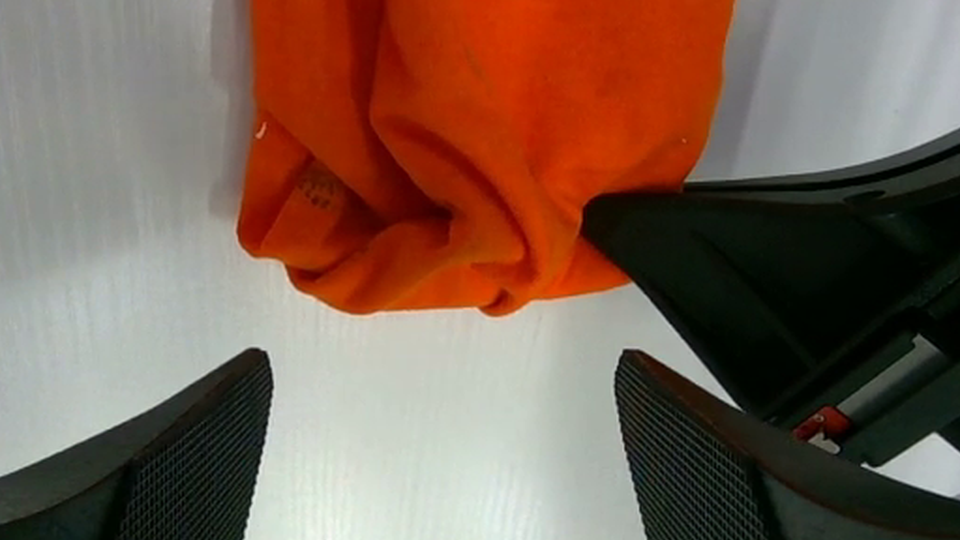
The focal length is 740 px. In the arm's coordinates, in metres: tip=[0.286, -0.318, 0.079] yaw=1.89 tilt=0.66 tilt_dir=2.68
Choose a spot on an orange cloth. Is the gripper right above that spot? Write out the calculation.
Orange cloth: at (490, 8)
Going straight down, the gripper lands at: (365, 301)
Offset right in the image: about 0.036 m
Offset up in the image: about 0.066 m
Image right, in the arm's axes = (cos(yaw), sin(yaw)) = (cos(1.89), sin(1.89)) = (-0.314, 0.949)
Image up, in the arm's axes = (-sin(yaw), cos(yaw)) = (-0.949, -0.314)
Move = offset right * image right + offset up * image up = 0.036 * (-0.314, 0.949) + 0.066 * (-0.949, -0.314) = (-0.074, 0.013) m
New position = tip + move = (0.286, -0.318) + (-0.074, 0.013) = (0.212, -0.305) m
Length of the move = sqrt((-0.074)^2 + 0.013^2) = 0.075 m
Lined up (within 0.02 m)? 0.075 >= 0.02, so no
